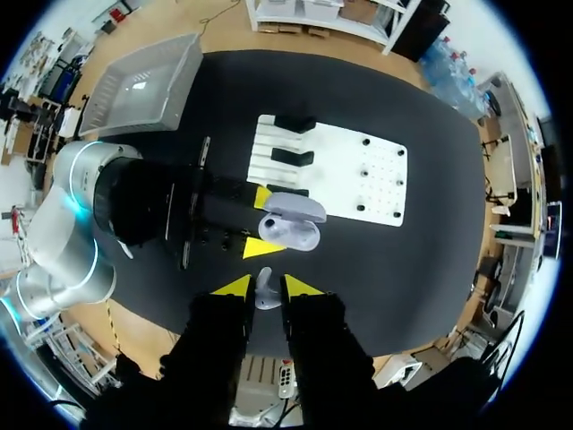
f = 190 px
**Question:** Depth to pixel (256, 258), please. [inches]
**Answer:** about 12.5 in

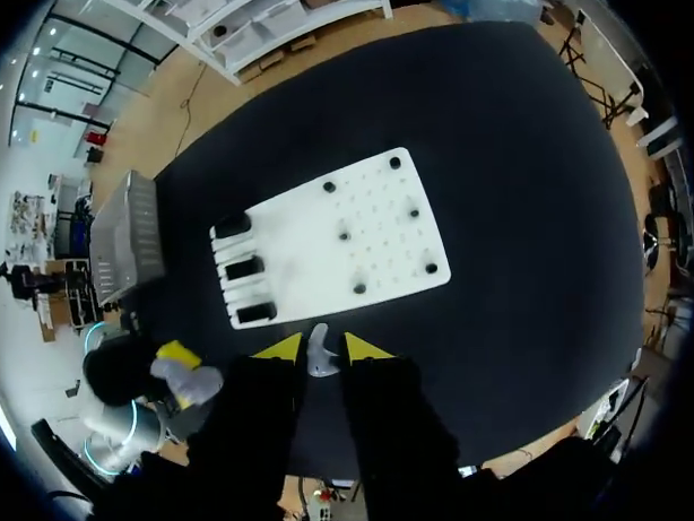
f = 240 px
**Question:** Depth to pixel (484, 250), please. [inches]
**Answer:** about 9.2 in

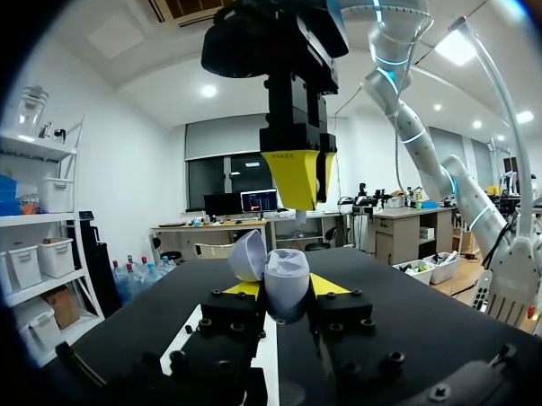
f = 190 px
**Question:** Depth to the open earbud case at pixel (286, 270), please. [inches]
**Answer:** about 3.8 in

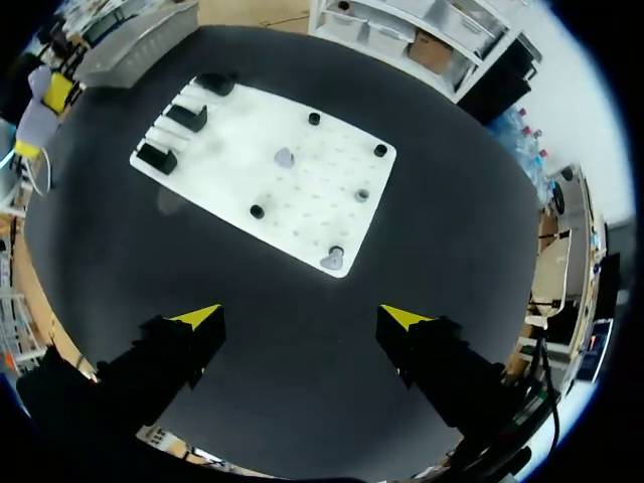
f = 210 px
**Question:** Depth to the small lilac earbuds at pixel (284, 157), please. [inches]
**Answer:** about 6.9 in

